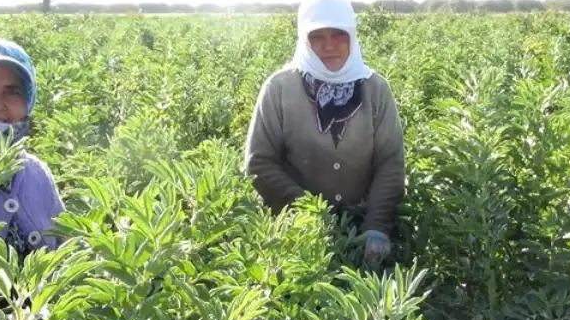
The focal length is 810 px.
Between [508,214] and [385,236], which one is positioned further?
[385,236]

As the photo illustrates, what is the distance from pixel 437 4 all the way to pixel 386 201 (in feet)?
144

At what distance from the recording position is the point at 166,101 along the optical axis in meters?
6.29

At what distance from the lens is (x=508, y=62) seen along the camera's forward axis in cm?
930

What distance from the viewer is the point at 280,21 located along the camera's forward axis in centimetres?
1809

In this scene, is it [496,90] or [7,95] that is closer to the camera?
[7,95]

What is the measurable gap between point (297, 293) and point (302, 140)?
2109 millimetres

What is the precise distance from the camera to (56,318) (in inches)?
45.8

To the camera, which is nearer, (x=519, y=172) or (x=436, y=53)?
(x=519, y=172)

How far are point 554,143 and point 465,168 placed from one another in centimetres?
37

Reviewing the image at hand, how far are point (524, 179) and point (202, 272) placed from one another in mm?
1574

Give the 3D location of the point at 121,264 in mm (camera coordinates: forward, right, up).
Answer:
(1308, -259, -167)

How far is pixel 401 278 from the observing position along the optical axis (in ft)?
4.93

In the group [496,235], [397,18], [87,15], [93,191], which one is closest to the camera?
[93,191]

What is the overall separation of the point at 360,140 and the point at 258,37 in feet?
40.7

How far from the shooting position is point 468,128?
276cm

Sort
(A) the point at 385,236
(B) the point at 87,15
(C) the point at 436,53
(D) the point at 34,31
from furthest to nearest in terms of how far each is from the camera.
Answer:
(B) the point at 87,15, (D) the point at 34,31, (C) the point at 436,53, (A) the point at 385,236

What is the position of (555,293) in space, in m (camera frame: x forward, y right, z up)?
(2.42, 0.83, -0.41)

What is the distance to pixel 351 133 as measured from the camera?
12.4ft

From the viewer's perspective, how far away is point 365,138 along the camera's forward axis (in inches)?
148

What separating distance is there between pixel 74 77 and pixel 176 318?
6.82m

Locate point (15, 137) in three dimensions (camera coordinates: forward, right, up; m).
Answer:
(2.92, -0.94, 0.08)

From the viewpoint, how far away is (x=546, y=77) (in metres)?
6.84
